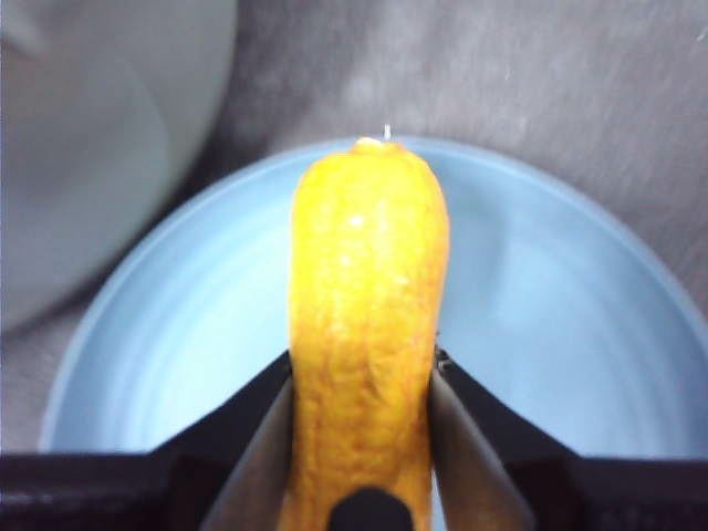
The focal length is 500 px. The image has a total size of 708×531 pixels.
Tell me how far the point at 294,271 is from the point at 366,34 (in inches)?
5.26

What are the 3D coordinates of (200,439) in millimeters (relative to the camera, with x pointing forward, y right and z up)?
(84, -27, -29)

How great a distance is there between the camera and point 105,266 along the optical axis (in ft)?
0.537

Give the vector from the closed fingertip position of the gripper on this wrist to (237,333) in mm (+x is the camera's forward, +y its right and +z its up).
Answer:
(39, -44, 2)

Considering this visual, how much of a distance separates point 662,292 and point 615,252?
17 millimetres

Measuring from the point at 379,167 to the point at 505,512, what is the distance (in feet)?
0.234

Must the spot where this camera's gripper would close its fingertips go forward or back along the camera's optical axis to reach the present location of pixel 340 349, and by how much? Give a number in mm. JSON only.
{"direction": "back", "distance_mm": 30}

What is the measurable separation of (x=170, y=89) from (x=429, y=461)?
5.61 inches

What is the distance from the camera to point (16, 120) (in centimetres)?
19.0

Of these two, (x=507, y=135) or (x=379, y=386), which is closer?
(x=379, y=386)

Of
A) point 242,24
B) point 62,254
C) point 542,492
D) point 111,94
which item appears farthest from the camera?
point 242,24

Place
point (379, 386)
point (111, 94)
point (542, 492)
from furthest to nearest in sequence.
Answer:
point (111, 94)
point (379, 386)
point (542, 492)

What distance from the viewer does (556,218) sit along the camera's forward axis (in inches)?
6.36

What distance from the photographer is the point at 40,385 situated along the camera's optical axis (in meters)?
0.183

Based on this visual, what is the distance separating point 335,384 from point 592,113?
148mm

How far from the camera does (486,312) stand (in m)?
0.167

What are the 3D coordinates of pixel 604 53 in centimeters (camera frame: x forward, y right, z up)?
(19.2, 9.3, 8.1)

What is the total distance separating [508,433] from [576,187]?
12.0 cm

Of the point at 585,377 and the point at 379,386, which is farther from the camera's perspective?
the point at 585,377

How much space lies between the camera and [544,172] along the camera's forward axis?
183mm

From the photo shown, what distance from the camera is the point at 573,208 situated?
0.520 ft

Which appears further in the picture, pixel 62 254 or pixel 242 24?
pixel 242 24

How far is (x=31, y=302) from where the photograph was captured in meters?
0.151

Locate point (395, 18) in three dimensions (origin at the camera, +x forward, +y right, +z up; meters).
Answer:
(0.205, 0.013, 0.101)

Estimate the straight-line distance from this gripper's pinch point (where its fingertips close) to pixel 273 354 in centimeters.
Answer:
4.8

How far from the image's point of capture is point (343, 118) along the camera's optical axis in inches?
7.72

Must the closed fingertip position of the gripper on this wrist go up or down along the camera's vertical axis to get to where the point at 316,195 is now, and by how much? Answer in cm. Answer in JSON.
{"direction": "up", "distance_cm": 4.1}
